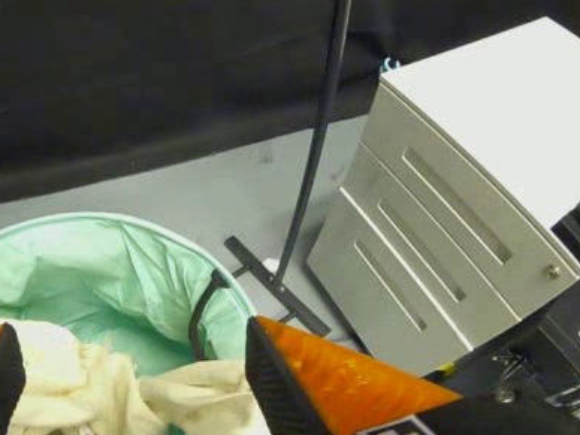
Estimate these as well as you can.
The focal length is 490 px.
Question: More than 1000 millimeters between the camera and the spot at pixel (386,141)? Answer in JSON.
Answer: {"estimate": false}

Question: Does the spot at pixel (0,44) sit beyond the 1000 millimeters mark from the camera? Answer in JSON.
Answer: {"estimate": false}

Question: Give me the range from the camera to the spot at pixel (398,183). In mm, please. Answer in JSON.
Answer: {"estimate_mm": 690}

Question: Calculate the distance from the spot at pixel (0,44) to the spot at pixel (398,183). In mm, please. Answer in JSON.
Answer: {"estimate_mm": 762}

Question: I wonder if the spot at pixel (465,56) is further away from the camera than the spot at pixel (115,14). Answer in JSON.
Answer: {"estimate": false}

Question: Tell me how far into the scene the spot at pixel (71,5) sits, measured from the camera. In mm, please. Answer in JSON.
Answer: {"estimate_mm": 727}

